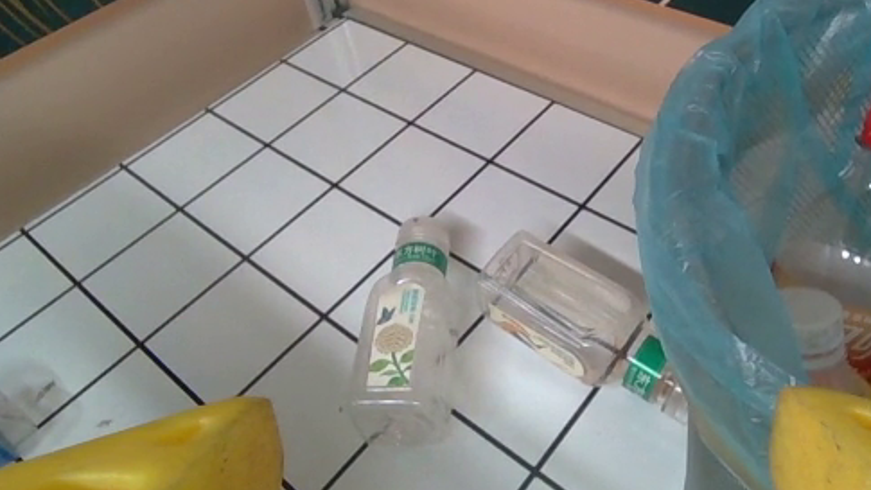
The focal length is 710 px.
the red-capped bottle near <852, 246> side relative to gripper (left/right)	right
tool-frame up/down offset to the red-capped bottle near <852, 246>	11.2 centimetres down
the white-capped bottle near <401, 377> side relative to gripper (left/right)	left
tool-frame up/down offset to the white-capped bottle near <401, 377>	23.1 centimetres down
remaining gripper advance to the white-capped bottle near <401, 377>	25.9 centimetres
